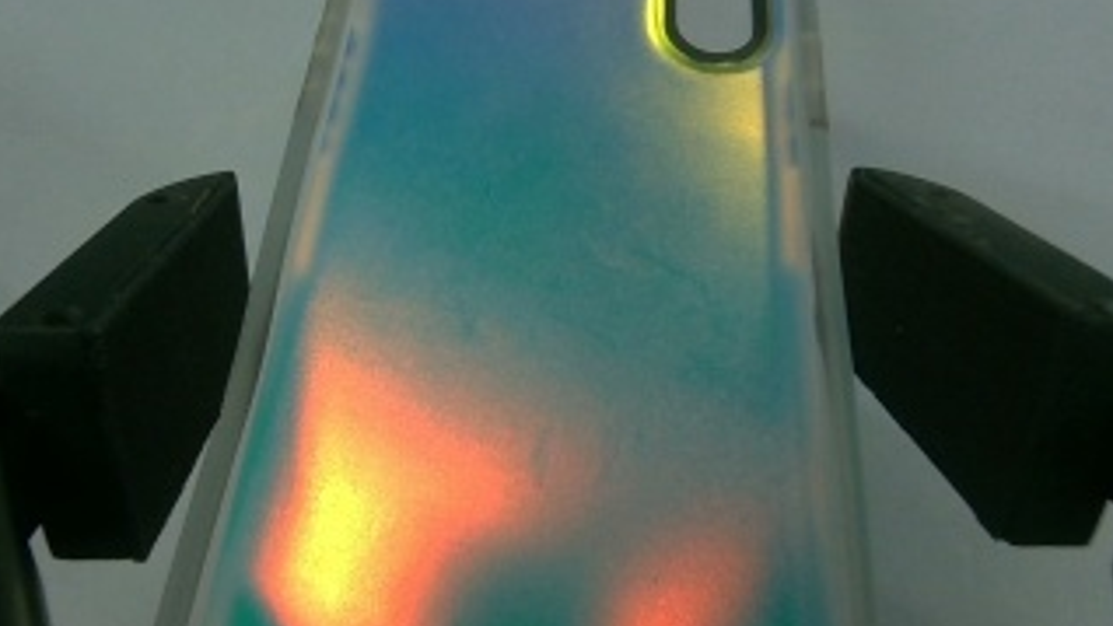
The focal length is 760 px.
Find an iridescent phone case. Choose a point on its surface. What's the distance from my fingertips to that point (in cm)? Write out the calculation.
Where the fingertips would meet: at (545, 274), depth: about 11.2 cm
Iridescent phone case: at (533, 459), depth: about 7.6 cm
Forward = object depth - fingertip depth = 7.6 - 11.2 = -3.6 cm
Right of the fingertips: about -0.4 cm
Down from the fingertips: about 1.7 cm
Straight-line distance = sqrt(forward^2 + right^2 + down^2) = sqrt((-3.6)^2 + (-0.4)^2 + 1.7^2) = 4.0 cm
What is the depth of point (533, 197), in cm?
9.1
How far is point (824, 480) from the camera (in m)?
0.07
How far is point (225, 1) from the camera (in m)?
0.22
